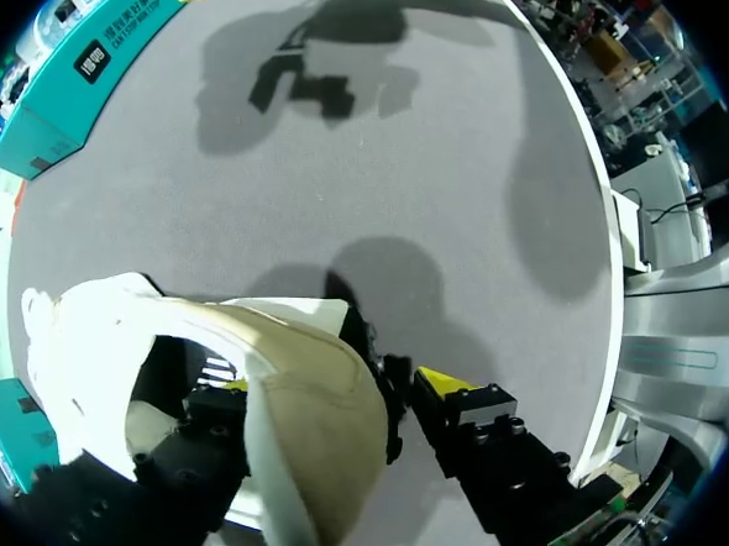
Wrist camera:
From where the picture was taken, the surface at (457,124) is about 173 millimeters away.
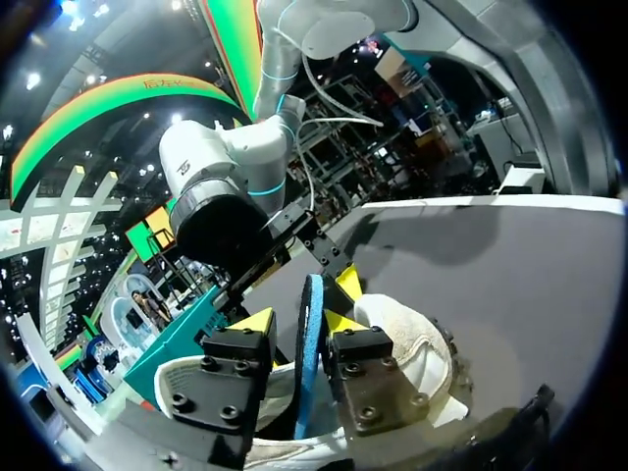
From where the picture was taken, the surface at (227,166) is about 217 millimeters away.
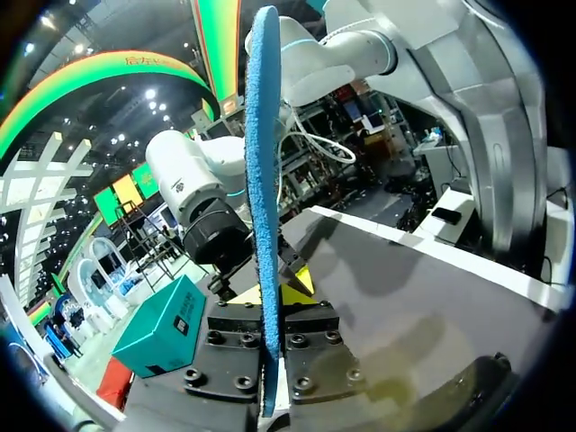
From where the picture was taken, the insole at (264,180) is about 64 millimeters away.
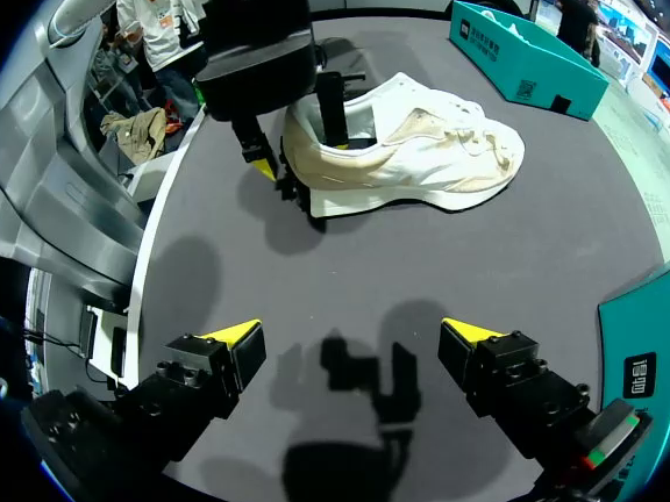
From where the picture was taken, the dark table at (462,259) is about 231 millimeters away.
